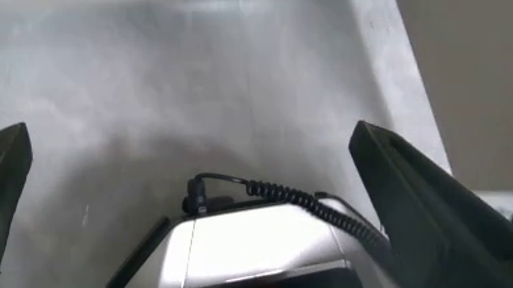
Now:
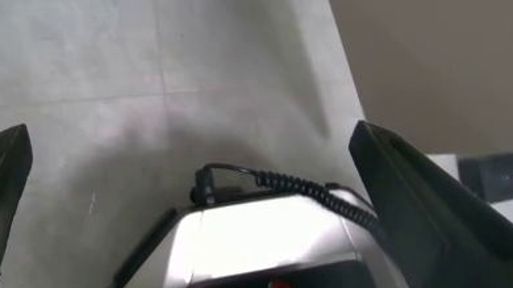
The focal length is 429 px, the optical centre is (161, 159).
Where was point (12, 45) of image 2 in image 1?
[115, 87]
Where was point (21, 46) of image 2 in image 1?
[123, 88]
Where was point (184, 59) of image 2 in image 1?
[270, 98]
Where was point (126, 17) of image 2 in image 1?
[218, 60]
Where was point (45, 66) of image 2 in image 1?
[145, 107]
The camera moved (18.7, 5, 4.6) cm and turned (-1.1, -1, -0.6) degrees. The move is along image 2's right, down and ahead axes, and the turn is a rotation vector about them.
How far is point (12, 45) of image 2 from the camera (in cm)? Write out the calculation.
Same point in image 1: (115, 87)
Lens distortion: small
Without the rotation = (115, 87) rotated by (1.1, 1, 0.6) degrees = (123, 78)
Parallax in x = 123 − 12 = 111 px
Pixels from centre = 123 − 161 = -38 px
Depth = (focal length × move right − pixels from centre × move ahead) ÷ parallax = (429 × 18.7 − (-38) × 4.6) ÷ 111 = (8022.3 − (-174.8)) ÷ 111 = 8197.1 ÷ 111 = 73.8 cm
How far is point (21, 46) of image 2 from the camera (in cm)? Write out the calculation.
Same point in image 1: (123, 88)
Lens distortion: small
Without the rotation = (123, 88) rotated by (1.1, 1, 0.6) degrees = (131, 79)
Parallax in x = 131 − 21 = 110 px
Pixels from centre = 131 − 161 = -30 px
Depth = (focal length × move right − pixels from centre × move ahead) ÷ parallax = (429 × 18.7 − (-30) × 4.6) ÷ 110 = (8022.3 − (-138)) ÷ 110 = 8160.3 ÷ 110 = 74.2 cm
